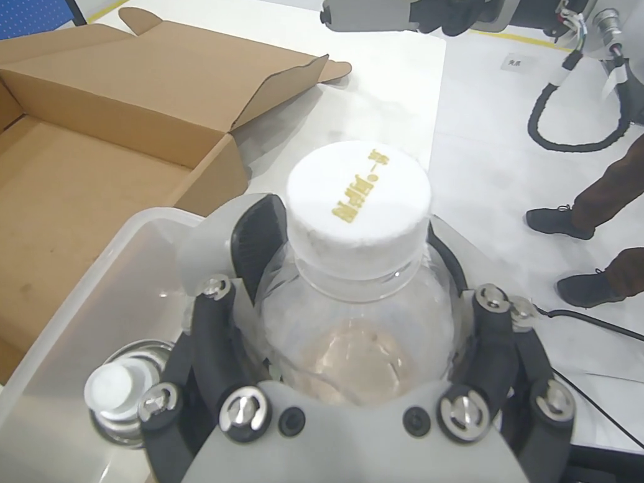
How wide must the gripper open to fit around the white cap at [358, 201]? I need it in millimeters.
37 millimeters

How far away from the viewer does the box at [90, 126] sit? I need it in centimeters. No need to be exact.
31 centimeters

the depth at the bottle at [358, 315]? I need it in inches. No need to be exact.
4 inches

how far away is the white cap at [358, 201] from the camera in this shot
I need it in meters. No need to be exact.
0.08 meters

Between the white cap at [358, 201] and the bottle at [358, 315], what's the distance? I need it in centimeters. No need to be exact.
4 centimeters

